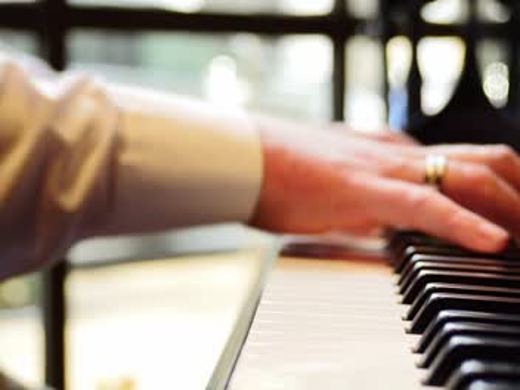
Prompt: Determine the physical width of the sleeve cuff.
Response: about 62 mm

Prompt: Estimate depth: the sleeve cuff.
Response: about 611 mm

